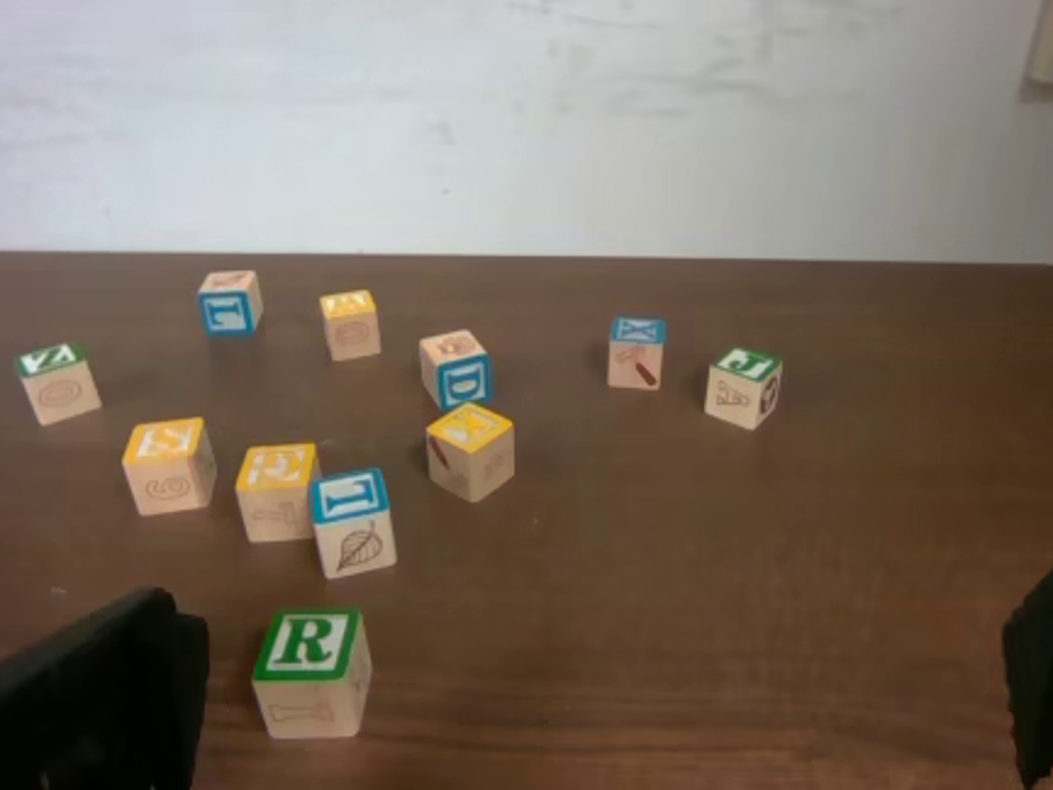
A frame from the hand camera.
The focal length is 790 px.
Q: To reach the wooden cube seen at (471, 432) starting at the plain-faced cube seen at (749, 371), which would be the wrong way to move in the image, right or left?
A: right
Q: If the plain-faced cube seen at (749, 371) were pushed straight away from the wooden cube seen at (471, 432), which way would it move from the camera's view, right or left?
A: right
